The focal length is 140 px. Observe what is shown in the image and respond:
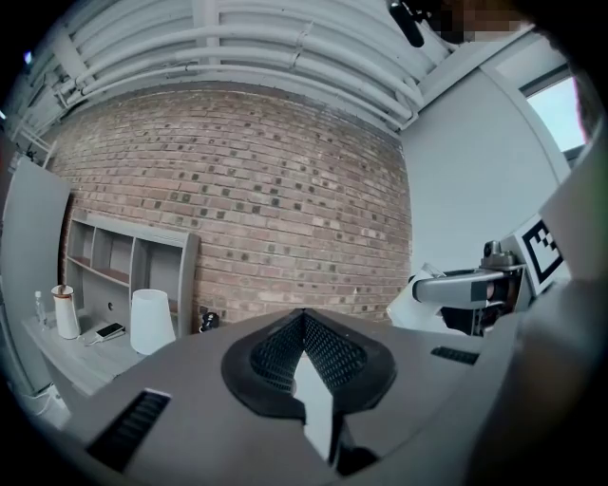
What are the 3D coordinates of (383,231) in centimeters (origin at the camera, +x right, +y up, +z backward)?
(53.9, 7.3, -88.4)

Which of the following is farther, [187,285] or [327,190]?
[327,190]

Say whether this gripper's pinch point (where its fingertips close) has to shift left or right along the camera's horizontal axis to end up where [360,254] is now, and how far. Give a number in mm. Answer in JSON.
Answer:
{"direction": "right", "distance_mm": 334}

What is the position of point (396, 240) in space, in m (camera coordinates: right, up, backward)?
(0.668, 0.010, -0.916)

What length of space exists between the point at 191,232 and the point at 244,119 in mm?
741

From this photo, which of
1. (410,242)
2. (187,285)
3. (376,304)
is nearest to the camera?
(187,285)

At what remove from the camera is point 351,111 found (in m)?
0.961

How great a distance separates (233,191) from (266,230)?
25.7 cm

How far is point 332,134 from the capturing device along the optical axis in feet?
2.804

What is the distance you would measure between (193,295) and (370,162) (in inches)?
53.32

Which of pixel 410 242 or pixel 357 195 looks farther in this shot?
pixel 410 242

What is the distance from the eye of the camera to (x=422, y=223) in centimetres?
91.5

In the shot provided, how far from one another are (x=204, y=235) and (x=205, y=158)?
0.416 metres

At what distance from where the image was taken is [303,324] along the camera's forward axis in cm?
9.9

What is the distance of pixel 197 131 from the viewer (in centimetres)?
60.2

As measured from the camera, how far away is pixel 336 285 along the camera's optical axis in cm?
75.2

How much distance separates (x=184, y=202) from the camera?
57.2 centimetres

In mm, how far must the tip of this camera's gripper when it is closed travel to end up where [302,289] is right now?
616

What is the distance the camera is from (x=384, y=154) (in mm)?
989

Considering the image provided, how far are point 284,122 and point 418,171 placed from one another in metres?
1.133

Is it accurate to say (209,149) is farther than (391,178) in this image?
No

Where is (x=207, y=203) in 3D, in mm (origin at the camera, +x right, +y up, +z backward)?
(-455, 185, -605)

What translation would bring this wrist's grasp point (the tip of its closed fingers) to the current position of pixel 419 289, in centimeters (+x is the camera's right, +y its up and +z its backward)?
(11.2, 0.5, -1.0)

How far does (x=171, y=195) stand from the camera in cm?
55.2

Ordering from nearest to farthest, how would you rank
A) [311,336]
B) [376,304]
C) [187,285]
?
[311,336], [187,285], [376,304]

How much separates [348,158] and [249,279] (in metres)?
0.949

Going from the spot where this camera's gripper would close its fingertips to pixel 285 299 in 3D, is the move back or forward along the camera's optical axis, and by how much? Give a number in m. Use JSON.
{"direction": "forward", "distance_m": 0.560}
